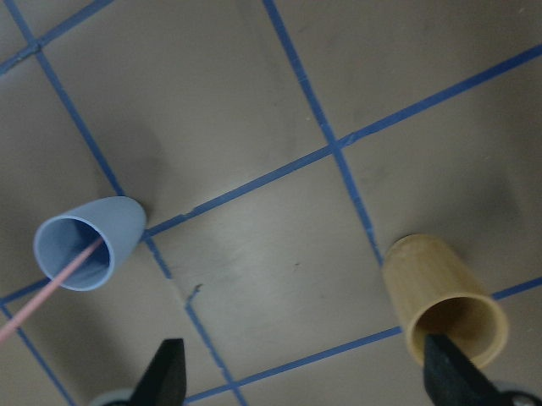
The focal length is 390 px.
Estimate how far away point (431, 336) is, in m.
0.141
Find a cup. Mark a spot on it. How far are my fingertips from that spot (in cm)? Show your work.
Where the fingertips would meet: pixel (301, 344), depth ≈ 16.0 cm
Cup: pixel (437, 296), depth ≈ 34.9 cm
Forward = object depth − fingertip depth = 34.9 − 16.0 = 18.9 cm
Right of the fingertips ≈ 13.4 cm
Down from the fingertips ≈ 2.5 cm
Total distance = √(forward² + right² + down²) = √(18.9² + 13.4² + 2.5²) = 23.3 cm
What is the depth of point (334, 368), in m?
0.505
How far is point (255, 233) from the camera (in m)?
0.460
